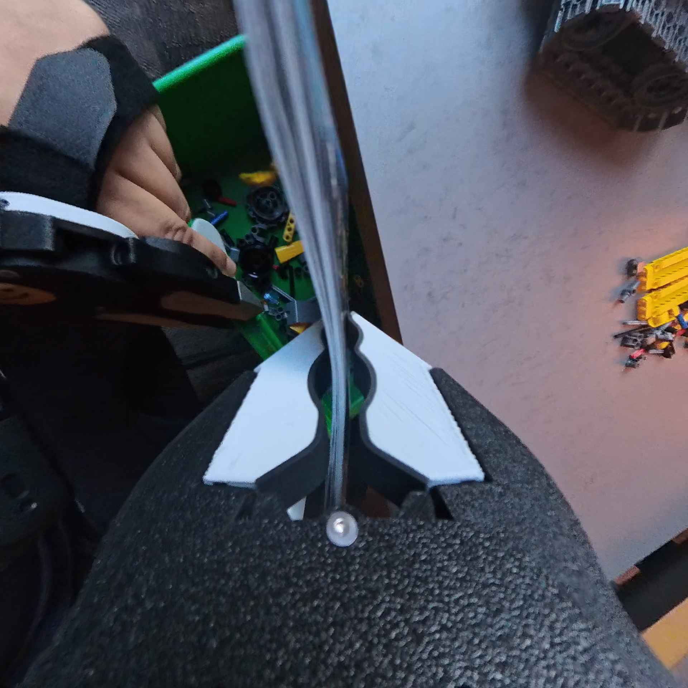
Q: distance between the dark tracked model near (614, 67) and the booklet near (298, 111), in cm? The distance is about 26.9 cm.
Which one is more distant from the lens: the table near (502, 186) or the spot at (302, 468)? The table near (502, 186) is farther.
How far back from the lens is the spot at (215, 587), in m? That's 0.044 m.
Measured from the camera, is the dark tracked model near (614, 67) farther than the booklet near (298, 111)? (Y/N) Y
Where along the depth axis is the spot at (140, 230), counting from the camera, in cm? I'd estimate 11.9 cm.
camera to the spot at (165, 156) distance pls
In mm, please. Its depth is about 137 mm.
